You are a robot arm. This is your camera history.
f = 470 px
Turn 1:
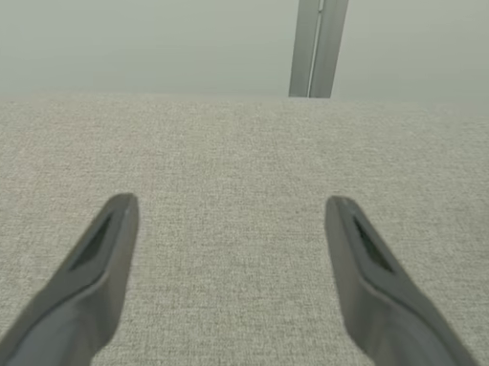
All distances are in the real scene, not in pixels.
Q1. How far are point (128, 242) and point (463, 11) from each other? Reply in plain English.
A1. Somewhere around 31.1 inches.

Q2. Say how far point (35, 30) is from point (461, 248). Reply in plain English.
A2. roughly 27.7 inches

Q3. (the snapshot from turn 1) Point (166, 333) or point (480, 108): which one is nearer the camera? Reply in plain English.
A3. Point (166, 333) is closer.

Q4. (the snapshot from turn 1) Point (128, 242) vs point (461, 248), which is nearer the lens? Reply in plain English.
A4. Pretty sure it's point (128, 242).

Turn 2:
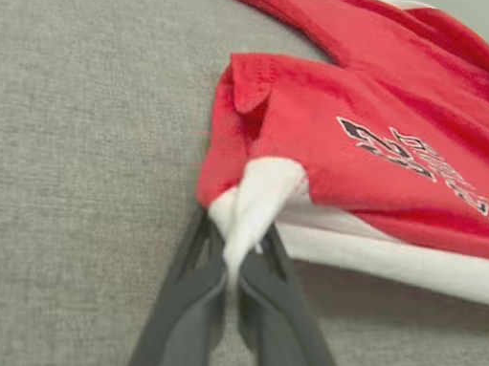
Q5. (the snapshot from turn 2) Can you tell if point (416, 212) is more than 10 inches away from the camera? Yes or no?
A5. no

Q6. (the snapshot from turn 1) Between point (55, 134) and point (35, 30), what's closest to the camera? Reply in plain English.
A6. It looks like point (55, 134) is nearer.

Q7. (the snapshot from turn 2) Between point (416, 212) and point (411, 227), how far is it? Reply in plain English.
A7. My estimate is 0.4 inches.

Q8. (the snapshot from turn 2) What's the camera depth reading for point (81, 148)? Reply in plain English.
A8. Close to 6.1 inches.

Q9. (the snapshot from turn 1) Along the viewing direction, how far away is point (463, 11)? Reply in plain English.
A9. It's 29.1 inches away.

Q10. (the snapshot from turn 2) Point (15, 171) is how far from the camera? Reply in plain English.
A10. Its depth is about 5.5 inches.

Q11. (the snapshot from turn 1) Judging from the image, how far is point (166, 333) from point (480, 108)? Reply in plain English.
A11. Roughly 15.6 inches.

